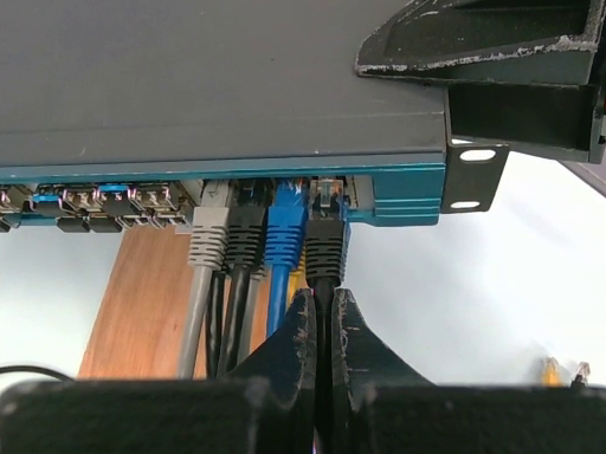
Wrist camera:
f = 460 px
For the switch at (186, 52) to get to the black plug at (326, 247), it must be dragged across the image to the right.
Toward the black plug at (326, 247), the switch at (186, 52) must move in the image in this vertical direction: down.
